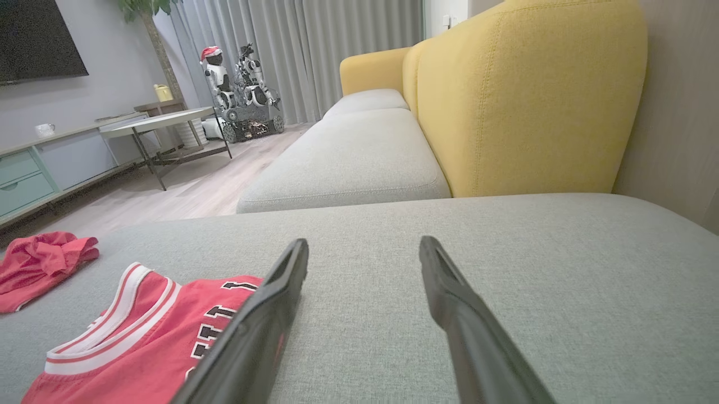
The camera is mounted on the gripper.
Which is the closer of the two, the spot at (566, 337) or the spot at (121, 33)? Answer: The spot at (566, 337).
Work out how much farther the spot at (166, 100) lies from the camera than the spot at (271, 221) does. Answer: 226 centimeters.
i need the depth for the spot at (342, 74) Answer: 278 centimeters.
Is the spot at (83, 312) at less than 50 centimeters from the camera? Reply YES or NO. Answer: YES.
What's the camera's distance to the spot at (132, 34)? Answer: 264 centimeters.
How far from the spot at (271, 221) is the spot at (342, 74)? Answer: 274 centimeters.
